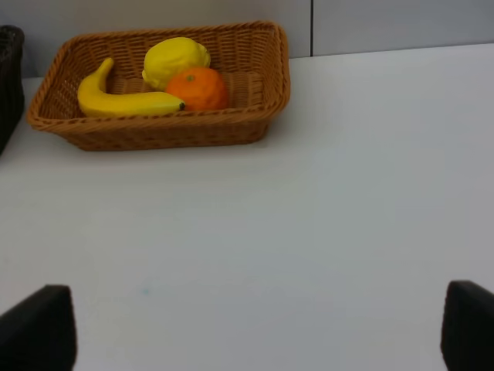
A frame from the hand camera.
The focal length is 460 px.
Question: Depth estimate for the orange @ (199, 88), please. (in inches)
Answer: 20.9

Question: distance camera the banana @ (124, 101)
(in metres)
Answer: 0.541

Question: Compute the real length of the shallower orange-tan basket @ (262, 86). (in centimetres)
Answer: 29.8

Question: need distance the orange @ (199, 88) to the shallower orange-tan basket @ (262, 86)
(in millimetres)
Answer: 113

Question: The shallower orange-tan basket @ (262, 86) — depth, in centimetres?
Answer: 61.2

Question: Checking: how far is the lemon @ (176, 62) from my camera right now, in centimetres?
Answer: 56.5

